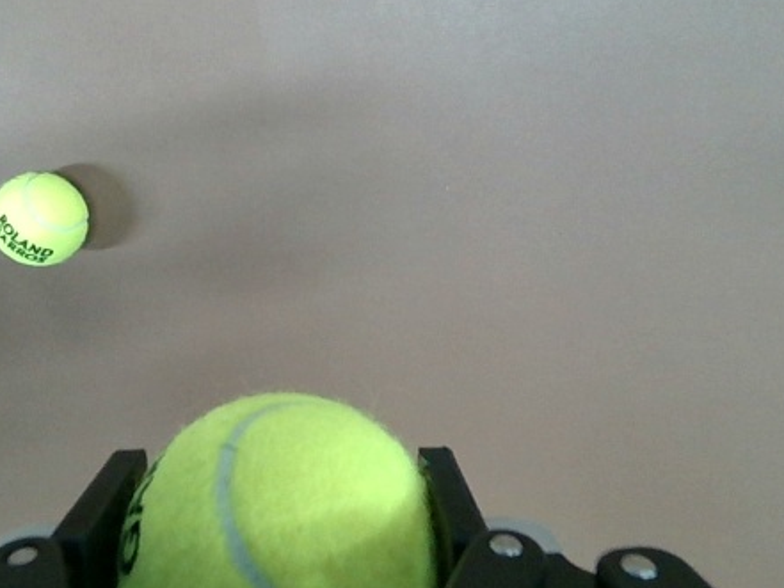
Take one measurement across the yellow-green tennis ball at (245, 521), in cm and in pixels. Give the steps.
Physical size ≈ 5.3 cm
Endpoints: (127, 521), (429, 521)
Apparent size = 429 − 127 = 302 px
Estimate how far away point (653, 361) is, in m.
0.543
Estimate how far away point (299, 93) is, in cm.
49.9
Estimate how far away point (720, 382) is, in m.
0.546
